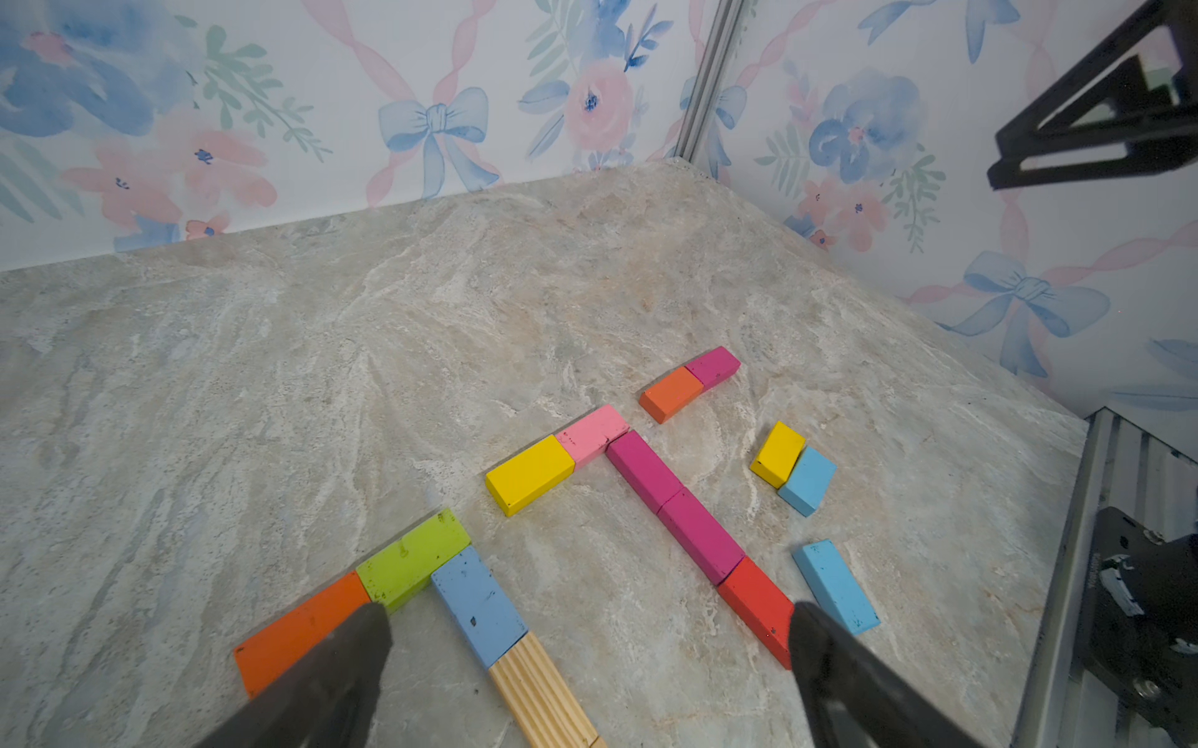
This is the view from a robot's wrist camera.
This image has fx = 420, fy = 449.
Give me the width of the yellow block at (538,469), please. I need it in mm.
33 millimetres

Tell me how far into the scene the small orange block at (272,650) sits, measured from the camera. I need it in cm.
21.5 centimetres

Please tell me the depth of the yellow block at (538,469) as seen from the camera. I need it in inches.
12.2 inches

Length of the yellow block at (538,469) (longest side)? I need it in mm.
61 millimetres

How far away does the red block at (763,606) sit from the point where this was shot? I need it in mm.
277 millimetres

